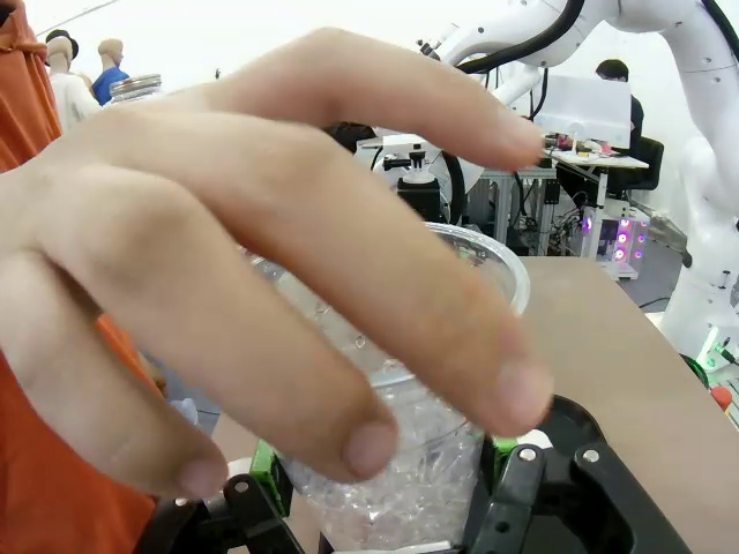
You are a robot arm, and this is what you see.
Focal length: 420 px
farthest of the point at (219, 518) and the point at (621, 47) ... The point at (621, 47)
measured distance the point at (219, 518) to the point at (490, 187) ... 105 inches
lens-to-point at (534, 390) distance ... 3 inches
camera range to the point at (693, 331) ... 24 inches
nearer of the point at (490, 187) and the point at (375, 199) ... The point at (375, 199)
